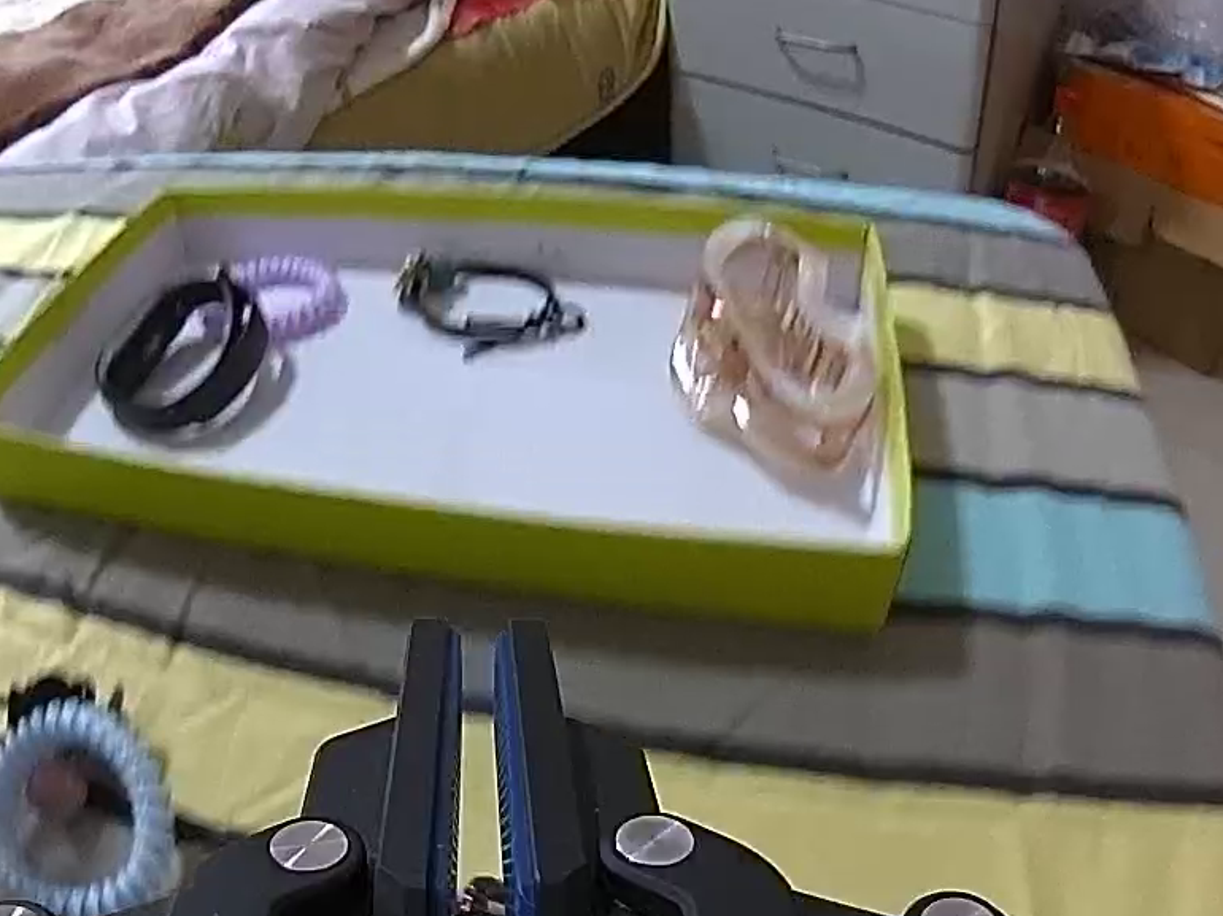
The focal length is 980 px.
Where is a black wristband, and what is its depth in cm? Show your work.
Pixel: (134, 361)
Endpoints: (121, 424), (251, 294)
Size in pixels = sqrt((251 - 121)^2 + (424 - 294)^2) = 184 px
Physical size: about 6.2 cm
Depth = focal length * physical size / size in pixels = 980 * 6.2 / 184 = 33.0 cm
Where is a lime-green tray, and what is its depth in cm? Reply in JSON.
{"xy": [672, 569], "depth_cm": 23.1}
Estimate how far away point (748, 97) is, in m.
1.06
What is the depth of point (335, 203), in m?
0.37
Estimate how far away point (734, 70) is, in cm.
105.8
